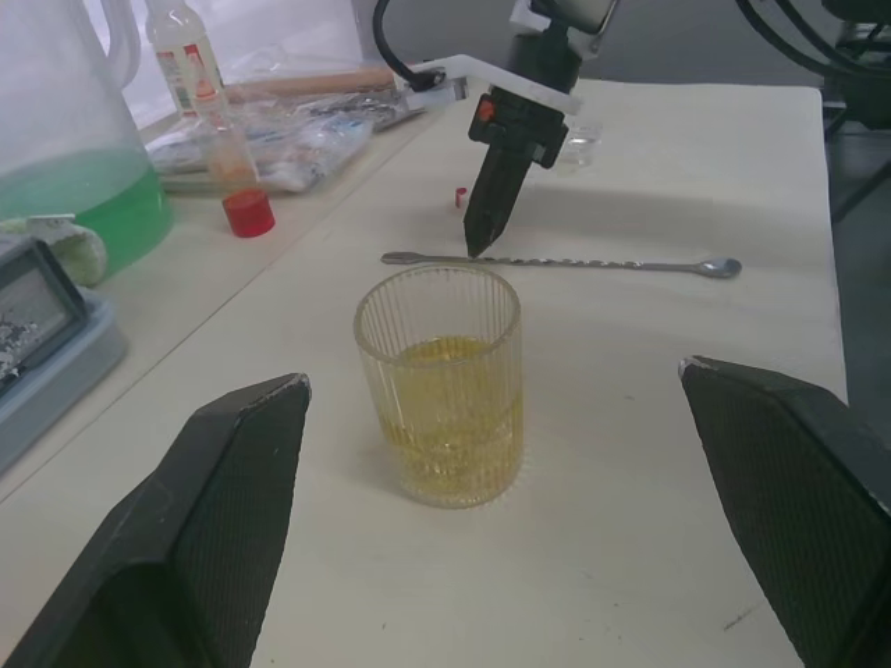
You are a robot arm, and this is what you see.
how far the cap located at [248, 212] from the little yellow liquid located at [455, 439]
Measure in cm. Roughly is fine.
About 31 centimeters, straight-line.
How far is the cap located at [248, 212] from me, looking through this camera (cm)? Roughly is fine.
It's about 45 centimeters away.
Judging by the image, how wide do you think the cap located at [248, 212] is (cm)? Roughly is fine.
I'd put it at 3 centimeters.
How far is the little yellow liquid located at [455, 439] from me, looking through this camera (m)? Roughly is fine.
It's roughly 0.23 meters from the lens.
